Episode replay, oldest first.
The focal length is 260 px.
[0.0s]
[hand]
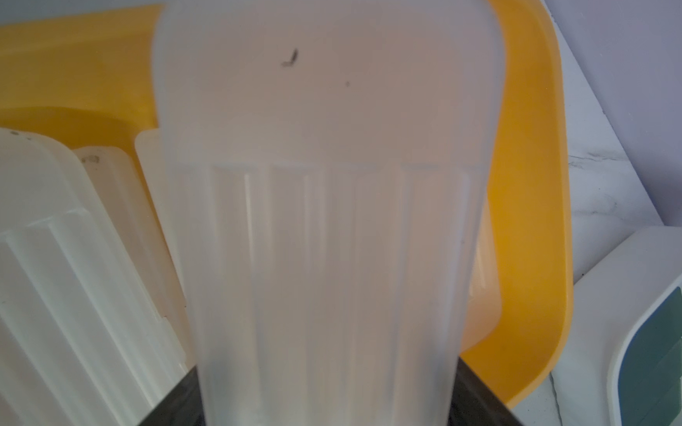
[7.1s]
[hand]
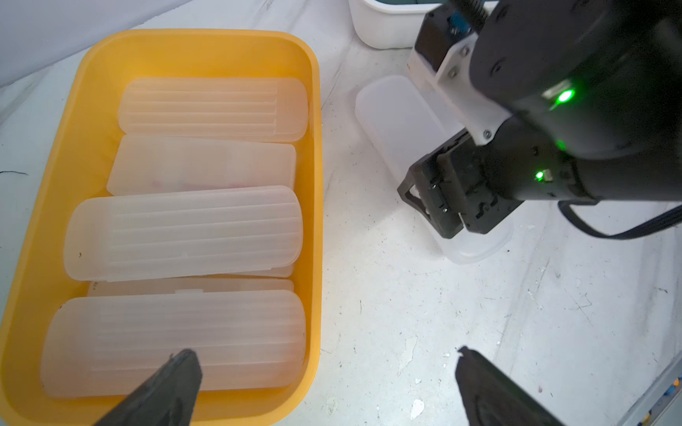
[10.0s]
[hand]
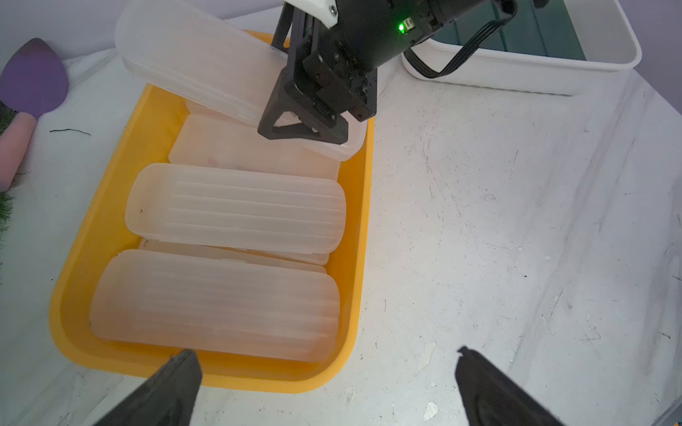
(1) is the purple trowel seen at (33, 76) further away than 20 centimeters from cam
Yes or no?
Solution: yes
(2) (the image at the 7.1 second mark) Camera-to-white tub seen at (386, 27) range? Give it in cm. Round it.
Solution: 34
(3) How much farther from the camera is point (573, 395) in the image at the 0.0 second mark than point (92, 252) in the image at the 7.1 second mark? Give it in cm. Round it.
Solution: 5
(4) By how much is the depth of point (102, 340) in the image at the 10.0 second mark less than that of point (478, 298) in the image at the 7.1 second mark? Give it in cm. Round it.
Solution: 8
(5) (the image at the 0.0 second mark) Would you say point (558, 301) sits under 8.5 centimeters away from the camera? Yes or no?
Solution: no
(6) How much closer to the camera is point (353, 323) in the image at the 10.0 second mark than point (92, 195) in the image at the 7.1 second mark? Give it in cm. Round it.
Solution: 4
